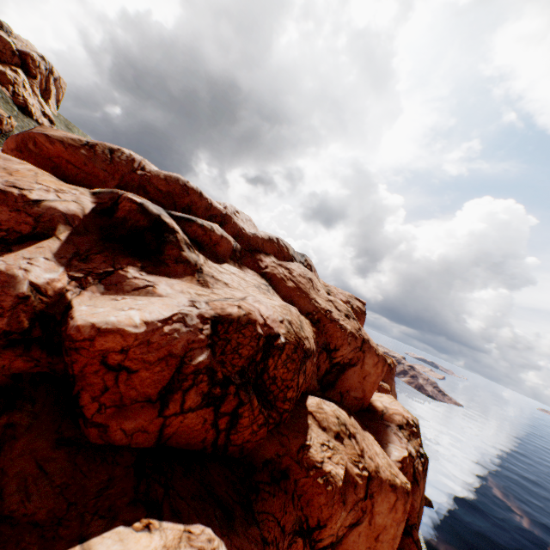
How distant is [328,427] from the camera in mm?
21969

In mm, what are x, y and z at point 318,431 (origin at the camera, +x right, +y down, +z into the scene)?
(3321, 12003, 21047)

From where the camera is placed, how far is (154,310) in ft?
50.7

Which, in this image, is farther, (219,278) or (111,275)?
(219,278)

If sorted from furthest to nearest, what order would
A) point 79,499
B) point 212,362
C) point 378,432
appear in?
1. point 378,432
2. point 212,362
3. point 79,499

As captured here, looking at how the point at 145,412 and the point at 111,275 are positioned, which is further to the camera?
the point at 111,275

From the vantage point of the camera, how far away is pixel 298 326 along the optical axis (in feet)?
71.7

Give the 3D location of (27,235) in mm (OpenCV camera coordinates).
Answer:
(-14988, -2416, 16625)

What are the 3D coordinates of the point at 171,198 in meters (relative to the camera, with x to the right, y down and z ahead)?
(-10.31, -7.66, 27.39)

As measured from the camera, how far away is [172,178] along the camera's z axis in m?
28.1

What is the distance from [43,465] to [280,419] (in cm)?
1280

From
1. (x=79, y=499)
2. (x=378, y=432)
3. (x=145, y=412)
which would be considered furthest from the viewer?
(x=378, y=432)

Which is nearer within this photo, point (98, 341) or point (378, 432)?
point (98, 341)

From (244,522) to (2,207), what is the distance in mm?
22332

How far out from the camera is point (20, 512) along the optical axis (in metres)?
9.70

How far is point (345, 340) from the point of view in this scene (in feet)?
103

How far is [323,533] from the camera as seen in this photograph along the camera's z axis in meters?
17.4

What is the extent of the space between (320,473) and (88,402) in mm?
14697

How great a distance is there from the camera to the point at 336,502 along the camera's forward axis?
17.8 meters

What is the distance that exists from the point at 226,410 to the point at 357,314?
1265 inches

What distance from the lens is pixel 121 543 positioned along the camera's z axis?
973 centimetres

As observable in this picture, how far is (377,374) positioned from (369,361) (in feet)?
9.35

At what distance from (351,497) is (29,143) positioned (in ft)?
127
